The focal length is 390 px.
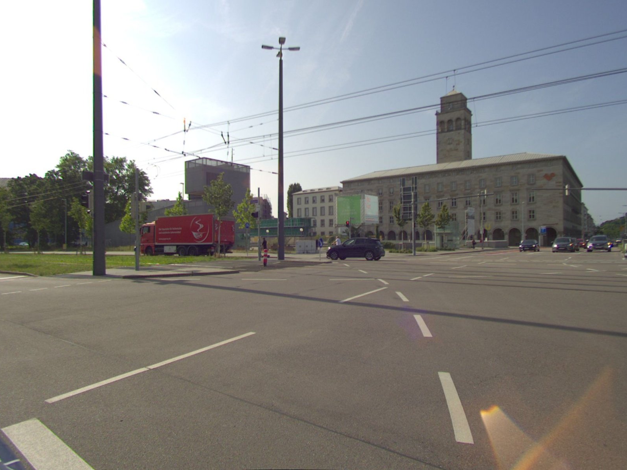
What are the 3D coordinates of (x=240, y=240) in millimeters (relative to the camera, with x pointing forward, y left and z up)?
(33100, 6250, -426)

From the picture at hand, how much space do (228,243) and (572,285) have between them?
24.8 metres

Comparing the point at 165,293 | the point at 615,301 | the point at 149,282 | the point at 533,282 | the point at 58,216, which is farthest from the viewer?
the point at 58,216

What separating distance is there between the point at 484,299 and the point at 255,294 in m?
5.40

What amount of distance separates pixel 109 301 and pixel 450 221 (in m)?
52.7

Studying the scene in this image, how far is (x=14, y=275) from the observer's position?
56.6ft

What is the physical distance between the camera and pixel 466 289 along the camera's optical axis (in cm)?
1069

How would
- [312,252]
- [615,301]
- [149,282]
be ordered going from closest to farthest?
[615,301] < [149,282] < [312,252]

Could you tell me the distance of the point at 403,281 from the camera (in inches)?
507

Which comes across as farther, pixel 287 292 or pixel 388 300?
pixel 287 292

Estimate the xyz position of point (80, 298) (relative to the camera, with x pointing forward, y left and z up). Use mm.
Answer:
(9824, 6062, -1613)

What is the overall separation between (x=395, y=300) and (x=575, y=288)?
5.47 meters

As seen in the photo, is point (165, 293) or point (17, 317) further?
point (165, 293)

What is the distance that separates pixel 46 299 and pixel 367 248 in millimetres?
19763

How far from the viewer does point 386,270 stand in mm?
17256

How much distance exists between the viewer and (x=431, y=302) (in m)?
8.54

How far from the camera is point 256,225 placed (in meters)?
45.1

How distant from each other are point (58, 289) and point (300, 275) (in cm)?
822

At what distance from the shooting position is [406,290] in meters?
10.6

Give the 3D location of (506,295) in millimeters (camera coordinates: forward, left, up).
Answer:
(9373, -4474, -1369)

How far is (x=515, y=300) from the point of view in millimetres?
8836

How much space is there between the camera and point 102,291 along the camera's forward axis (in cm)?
1099

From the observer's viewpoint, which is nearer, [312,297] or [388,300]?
[388,300]
